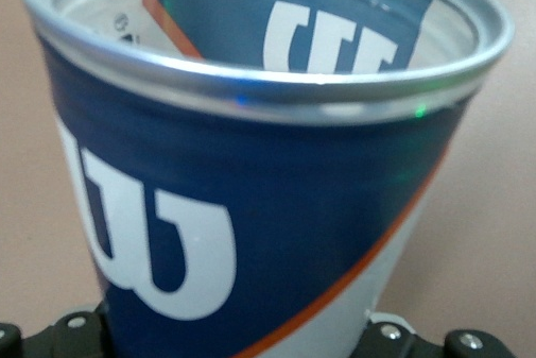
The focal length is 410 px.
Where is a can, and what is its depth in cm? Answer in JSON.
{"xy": [257, 150], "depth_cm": 6.6}
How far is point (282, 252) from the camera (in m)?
0.076
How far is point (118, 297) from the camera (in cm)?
9.3
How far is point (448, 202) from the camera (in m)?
0.335
